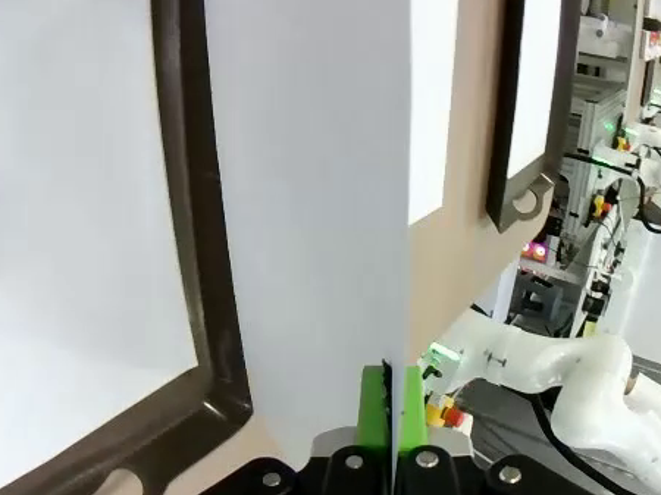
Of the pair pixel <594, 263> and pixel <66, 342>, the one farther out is pixel <594, 263>.
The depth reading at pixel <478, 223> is 68.8 cm.
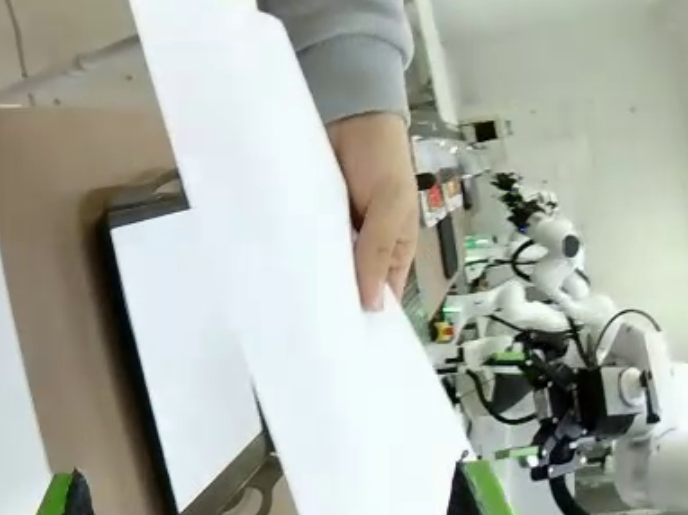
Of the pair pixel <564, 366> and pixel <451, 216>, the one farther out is pixel <451, 216>.
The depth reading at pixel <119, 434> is 55.7 cm.
